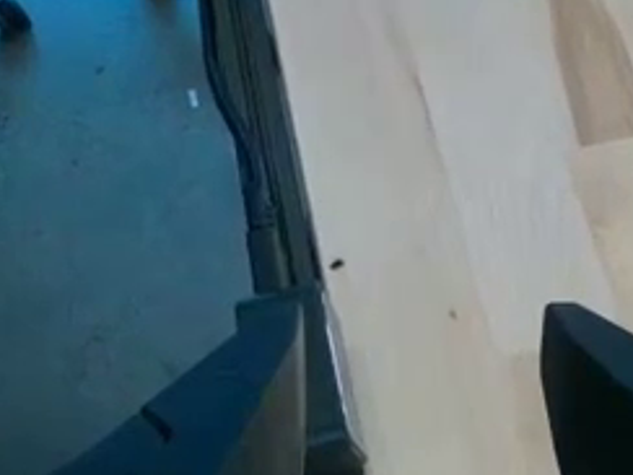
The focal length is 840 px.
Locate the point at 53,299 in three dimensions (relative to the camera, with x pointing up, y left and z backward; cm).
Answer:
(-7.9, 34.0, -111.7)

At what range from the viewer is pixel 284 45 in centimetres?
32.9

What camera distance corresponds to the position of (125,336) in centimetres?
109.1

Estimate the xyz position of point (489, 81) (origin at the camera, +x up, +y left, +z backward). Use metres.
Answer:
(0.060, -0.066, -0.317)

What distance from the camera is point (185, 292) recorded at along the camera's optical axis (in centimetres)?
110.7

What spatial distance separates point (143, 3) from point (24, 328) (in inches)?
20.53

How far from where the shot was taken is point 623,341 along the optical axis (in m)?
0.091

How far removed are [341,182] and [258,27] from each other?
0.255 ft

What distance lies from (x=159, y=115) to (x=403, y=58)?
36.69 inches

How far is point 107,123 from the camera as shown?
3.985 ft

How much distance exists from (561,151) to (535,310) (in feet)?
0.203

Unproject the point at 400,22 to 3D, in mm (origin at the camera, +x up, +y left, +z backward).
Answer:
(86, -34, -330)

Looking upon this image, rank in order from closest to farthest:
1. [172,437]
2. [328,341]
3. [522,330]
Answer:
1. [172,437]
2. [328,341]
3. [522,330]

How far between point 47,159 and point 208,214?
0.251m

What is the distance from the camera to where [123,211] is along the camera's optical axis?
1.160 meters

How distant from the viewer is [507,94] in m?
0.314

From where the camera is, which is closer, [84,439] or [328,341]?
[328,341]

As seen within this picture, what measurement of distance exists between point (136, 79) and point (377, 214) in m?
1.009

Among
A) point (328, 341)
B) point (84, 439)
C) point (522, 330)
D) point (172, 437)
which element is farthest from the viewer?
point (84, 439)

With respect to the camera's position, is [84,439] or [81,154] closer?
[84,439]

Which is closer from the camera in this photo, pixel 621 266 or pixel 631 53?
pixel 621 266

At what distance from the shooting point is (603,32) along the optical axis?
32.2cm

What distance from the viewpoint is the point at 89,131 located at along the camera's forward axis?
121.1 centimetres
